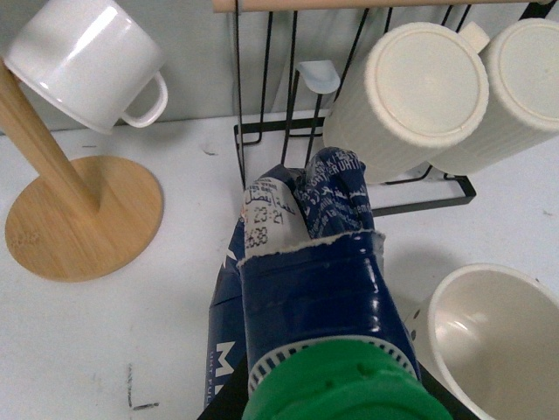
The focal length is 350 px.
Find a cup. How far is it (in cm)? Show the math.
Pixel: (82, 52)
Opposite edges: (58, 108), (135, 23)
Apparent span = √((135 - 58)² + (108 - 23)²) = 115 px
Physical span ≈ 6.5 cm
Depth = focal length × physical span / apparent span = 350 × 6.5 / 115 = 19.8 cm
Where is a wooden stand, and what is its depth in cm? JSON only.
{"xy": [86, 218], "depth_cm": 29.1}
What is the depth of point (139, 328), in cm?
26.3
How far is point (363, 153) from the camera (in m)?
0.229
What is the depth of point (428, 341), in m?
0.189
